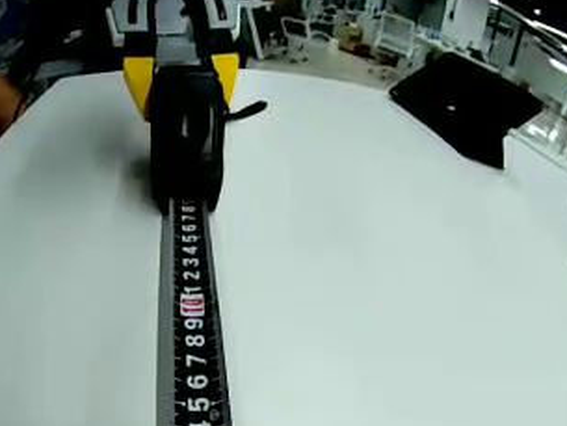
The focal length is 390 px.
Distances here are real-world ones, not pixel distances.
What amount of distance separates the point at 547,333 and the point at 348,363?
17.2 cm

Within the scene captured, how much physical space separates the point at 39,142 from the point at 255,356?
30.2 centimetres

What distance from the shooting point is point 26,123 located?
368mm

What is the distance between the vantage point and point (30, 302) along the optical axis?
0.543 ft

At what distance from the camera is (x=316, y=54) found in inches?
172.25

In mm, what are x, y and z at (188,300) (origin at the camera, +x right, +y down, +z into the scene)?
(-43, 39, 171)

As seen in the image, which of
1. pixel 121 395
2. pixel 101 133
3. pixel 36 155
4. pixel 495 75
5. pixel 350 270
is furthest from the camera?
pixel 495 75

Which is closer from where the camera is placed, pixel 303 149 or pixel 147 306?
pixel 147 306

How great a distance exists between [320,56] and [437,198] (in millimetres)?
4410

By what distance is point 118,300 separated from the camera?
17.7cm

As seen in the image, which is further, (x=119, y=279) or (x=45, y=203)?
(x=45, y=203)

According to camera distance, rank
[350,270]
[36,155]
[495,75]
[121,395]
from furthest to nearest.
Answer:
1. [495,75]
2. [36,155]
3. [350,270]
4. [121,395]

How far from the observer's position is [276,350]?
0.17 metres

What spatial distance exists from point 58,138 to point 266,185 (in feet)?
0.69

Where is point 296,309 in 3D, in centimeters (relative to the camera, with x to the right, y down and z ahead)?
(0.7, 4.8, 19.5)

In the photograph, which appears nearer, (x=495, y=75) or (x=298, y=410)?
(x=298, y=410)

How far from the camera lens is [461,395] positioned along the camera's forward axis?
0.562 feet

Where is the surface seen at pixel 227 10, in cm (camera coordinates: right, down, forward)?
(-3.4, -16.2, 27.9)

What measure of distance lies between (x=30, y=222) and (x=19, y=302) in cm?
7.5

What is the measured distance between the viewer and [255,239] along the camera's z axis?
9.34 inches

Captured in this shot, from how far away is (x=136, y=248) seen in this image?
0.21 metres

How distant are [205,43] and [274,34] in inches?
167.27

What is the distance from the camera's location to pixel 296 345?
17.6 cm
